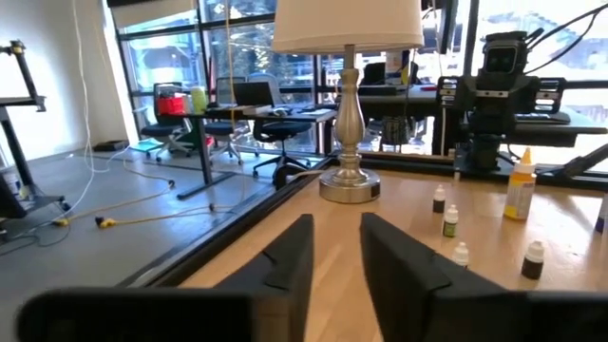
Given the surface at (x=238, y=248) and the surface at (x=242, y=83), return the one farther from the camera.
The surface at (x=242, y=83) sits farther back.
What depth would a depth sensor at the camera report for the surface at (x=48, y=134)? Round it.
It's roughly 4.3 metres from the lens.
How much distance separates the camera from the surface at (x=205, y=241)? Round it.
That's 0.4 metres.
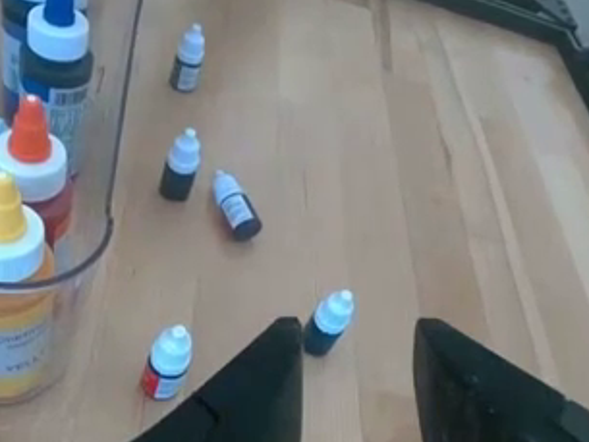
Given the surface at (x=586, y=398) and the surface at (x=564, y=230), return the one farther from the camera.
The surface at (x=564, y=230) sits farther back.
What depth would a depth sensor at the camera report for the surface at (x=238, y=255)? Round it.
It's roughly 0.4 metres from the lens.
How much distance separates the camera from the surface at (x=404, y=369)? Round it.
That's 0.3 metres.
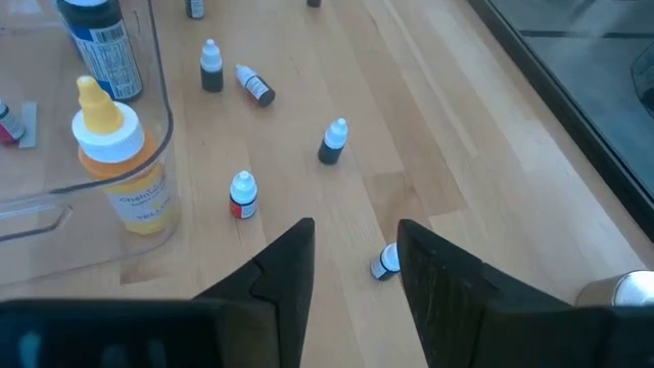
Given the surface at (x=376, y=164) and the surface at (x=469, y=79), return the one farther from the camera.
The surface at (x=469, y=79) sits farther back.
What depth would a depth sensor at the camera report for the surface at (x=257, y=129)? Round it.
It's roughly 0.3 metres from the lens.
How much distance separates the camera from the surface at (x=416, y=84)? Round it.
That's 0.4 metres.
